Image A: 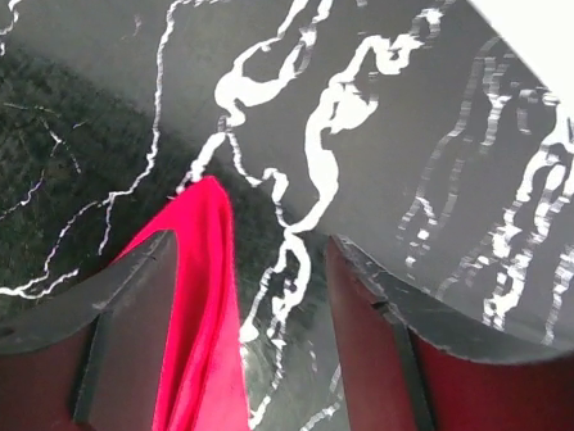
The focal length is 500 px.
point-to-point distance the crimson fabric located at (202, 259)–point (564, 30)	22.2 centimetres
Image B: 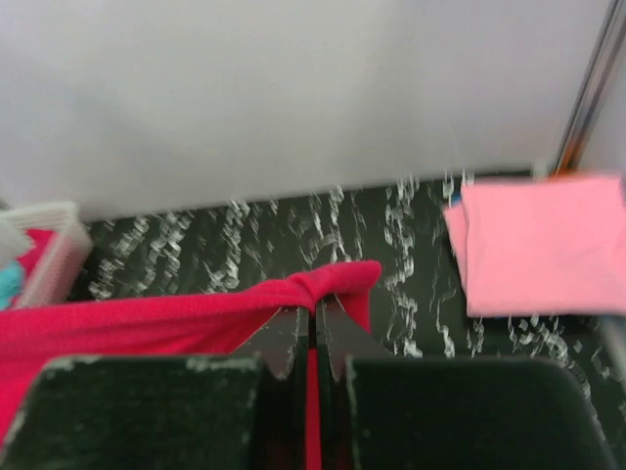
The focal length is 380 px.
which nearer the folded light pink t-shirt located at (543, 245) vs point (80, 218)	The folded light pink t-shirt located at (543, 245)
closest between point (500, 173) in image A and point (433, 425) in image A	Point (433, 425) in image A
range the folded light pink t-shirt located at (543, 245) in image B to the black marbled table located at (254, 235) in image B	50.6 centimetres
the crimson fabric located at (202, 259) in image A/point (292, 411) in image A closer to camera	The crimson fabric located at (202, 259) in image A
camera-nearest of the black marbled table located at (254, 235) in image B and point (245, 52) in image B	Point (245, 52) in image B
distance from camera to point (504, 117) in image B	64.0 centimetres
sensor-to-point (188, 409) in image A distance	18.2 centimetres
